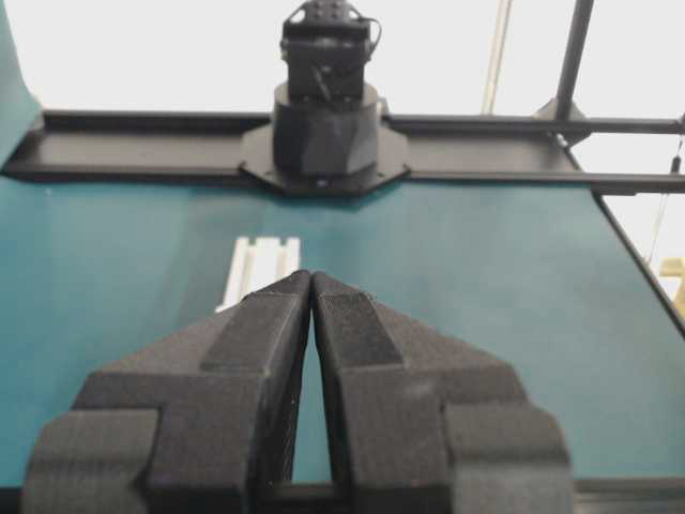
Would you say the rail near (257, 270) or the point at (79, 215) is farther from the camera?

The point at (79, 215).

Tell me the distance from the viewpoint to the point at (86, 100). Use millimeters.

1156 millimeters.

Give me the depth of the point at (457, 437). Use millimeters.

85 millimeters.

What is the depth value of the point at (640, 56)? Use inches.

46.5 inches.

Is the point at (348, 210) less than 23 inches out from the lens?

No.

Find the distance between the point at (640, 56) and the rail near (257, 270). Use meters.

0.877 meters.

